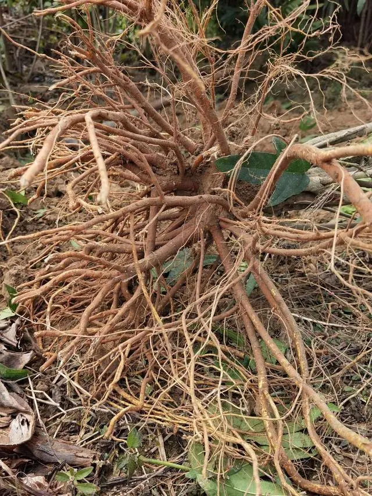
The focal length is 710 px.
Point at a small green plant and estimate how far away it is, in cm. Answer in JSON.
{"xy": [77, 480], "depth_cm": 74.3}
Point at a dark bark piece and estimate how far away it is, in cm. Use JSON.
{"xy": [58, 450], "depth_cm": 78.2}
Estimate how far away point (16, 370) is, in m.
0.849
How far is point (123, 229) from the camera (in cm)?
97.2
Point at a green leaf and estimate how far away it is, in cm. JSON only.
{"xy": [263, 169], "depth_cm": 88.9}
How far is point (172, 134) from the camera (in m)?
0.910
